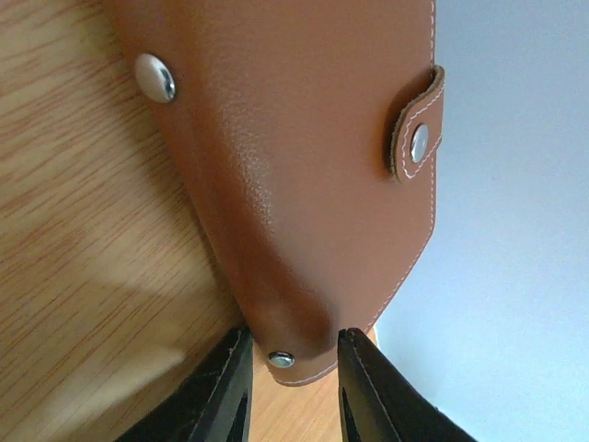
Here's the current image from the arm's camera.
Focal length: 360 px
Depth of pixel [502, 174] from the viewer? around 13.0 centimeters
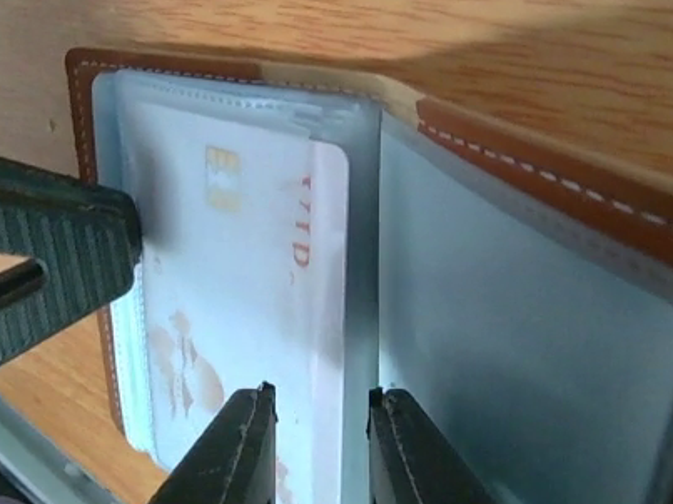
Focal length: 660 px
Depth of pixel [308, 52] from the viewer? around 10.7 centimeters
